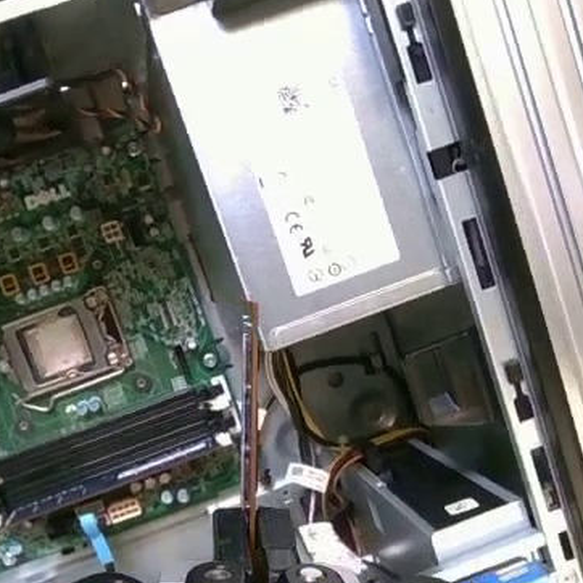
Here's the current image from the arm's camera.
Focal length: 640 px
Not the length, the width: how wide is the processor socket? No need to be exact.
7 centimetres.
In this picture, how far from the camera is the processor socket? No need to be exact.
38 centimetres.
